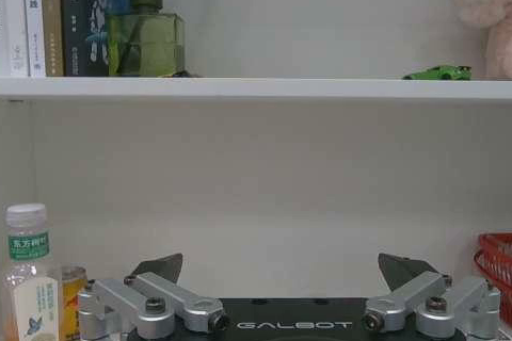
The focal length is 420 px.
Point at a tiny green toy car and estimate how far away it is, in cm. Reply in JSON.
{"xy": [436, 71], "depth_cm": 50.8}
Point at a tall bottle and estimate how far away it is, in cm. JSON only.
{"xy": [31, 277], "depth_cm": 46.4}
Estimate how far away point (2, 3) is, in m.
0.472
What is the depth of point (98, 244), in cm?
69.2
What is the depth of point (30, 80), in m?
0.441
